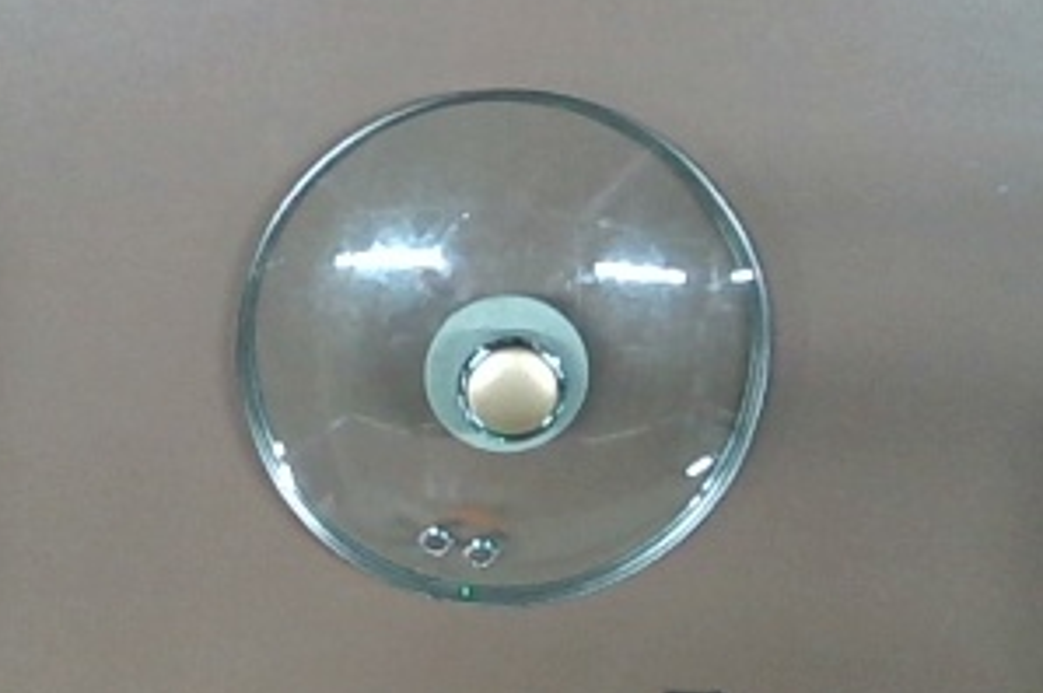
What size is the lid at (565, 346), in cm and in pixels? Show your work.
Actual size ≈ 24.1 cm
Opposite edges: (239, 346), (768, 346)
Apparent size = 768 − 239 = 529 px
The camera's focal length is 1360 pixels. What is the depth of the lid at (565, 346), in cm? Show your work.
Distance = focal length × actual size / apparent size = 1360 × 24.1 / 529 = 62.0 cm
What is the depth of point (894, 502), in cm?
62.9
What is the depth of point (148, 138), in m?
0.61
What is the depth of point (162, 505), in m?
0.64
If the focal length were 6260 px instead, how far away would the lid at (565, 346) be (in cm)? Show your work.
Distance = focal length × actual size / apparent size = 6260 × 24.1 / 529 = 285.2 cm
